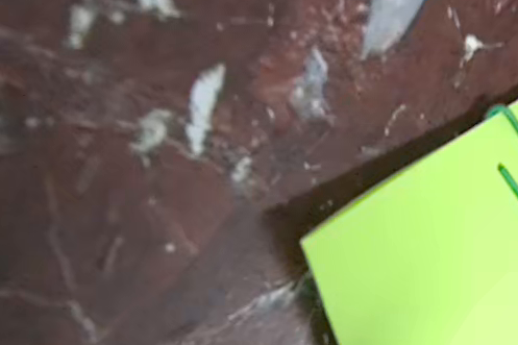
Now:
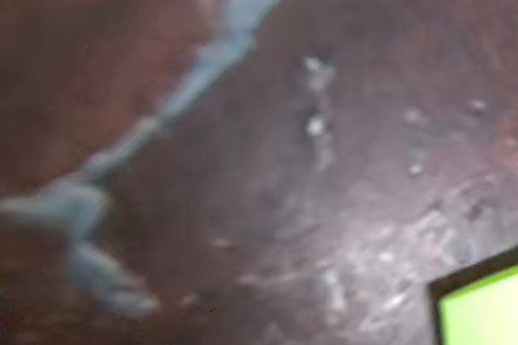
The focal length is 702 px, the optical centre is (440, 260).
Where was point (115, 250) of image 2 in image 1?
out of view
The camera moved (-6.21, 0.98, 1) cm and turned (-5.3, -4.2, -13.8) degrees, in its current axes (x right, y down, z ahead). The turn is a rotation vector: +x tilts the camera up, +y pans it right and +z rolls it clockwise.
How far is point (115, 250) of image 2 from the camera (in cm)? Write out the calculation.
Match in image 1: out of view, so can't triangulate
Estimated depth ~ 6.8 cm
